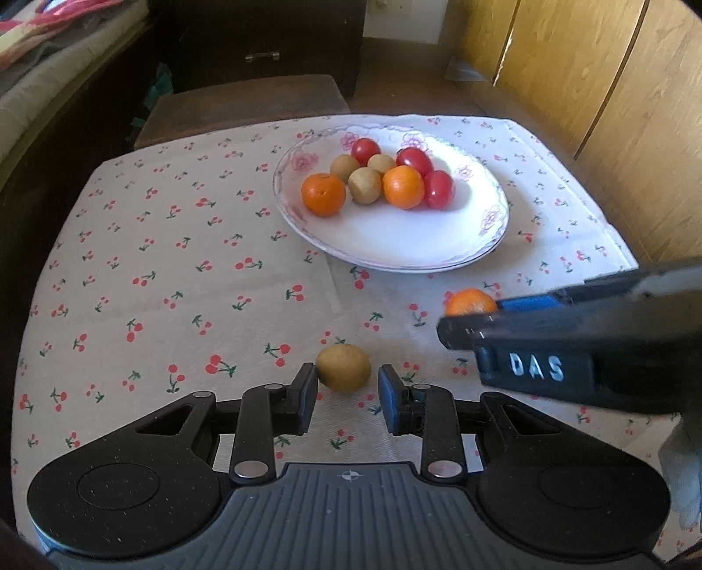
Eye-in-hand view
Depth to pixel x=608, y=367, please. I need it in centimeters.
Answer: About 6.0 cm
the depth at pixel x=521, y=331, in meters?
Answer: About 0.091 m
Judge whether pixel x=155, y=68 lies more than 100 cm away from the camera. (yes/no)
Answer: No
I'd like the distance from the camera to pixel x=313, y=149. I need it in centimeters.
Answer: About 27.3 cm
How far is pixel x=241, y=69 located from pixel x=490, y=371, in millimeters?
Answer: About 957 mm
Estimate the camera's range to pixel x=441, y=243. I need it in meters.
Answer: About 0.246 m
